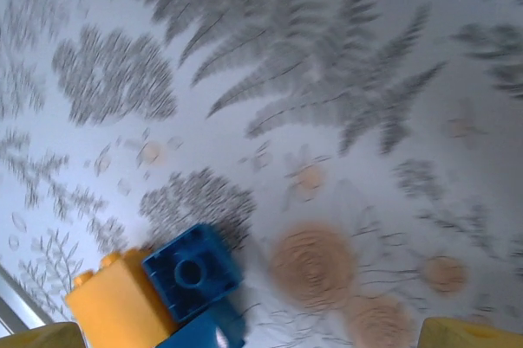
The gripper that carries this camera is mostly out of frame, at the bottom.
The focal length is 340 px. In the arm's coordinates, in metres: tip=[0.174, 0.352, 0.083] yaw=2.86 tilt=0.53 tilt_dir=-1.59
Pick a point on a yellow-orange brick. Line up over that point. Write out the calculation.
Yellow-orange brick: pixel (120, 307)
Where the gripper would land: (272, 292)
Offset right in the image ≈ -0.062 m
Offset up in the image ≈ -0.002 m
Image right, in the arm's axes = (cos(yaw), sin(yaw)) = (cos(2.86), sin(2.86)) = (-0.961, 0.278)
Image up, in the arm's axes = (-sin(yaw), cos(yaw)) = (-0.278, -0.961)
Move = offset right · image right + offset up · image up = -0.062 · (-0.961, 0.278) + (-0.002) · (-0.278, -0.961) = (0.060, -0.015) m
Goal = tip + move = (0.174, 0.352) + (0.060, -0.015) = (0.234, 0.337) m
Length of the move = √(0.060² + (-0.015)²) = 0.062 m
Lined up already (within 0.02 m)? 0.062 ≥ 0.02, so no
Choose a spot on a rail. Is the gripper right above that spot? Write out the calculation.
Rail: pixel (3, 285)
Where the gripper would land: (272, 292)
Offset right in the image ≈ -0.145 m
Offset up in the image ≈ 0.003 m
Image right, in the arm's axes = (cos(yaw), sin(yaw)) = (cos(2.86), sin(2.86)) = (-0.961, 0.278)
Image up, in the arm's axes = (-sin(yaw), cos(yaw)) = (-0.278, -0.961)
Move = offset right · image right + offset up · image up = -0.145 · (-0.961, 0.278) + 0.003 · (-0.278, -0.961) = (0.139, -0.043) m
Goal = tip + move = (0.174, 0.352) + (0.139, -0.043) = (0.313, 0.309) m
Length of the move = √(0.139² + (-0.043)²) = 0.145 m
Lined up (within 0.02 m)? 0.145 ≥ 0.02, so no
